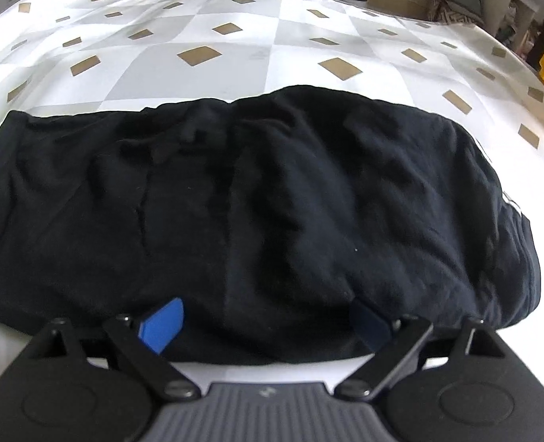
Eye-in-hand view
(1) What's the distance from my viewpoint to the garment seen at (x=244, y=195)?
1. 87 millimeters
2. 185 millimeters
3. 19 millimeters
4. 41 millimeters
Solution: 2.
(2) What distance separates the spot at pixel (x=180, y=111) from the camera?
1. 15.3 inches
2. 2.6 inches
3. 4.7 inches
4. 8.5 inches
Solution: 4.
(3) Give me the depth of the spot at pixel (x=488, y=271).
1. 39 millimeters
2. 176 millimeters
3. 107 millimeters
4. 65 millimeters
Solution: 2.
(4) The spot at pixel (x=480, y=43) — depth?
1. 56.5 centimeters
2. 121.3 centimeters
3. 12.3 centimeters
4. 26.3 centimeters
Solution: 1.
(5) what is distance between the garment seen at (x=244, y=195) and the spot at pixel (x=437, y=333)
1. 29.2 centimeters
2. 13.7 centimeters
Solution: 2.
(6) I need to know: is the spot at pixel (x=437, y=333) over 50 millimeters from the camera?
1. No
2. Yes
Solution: 2.
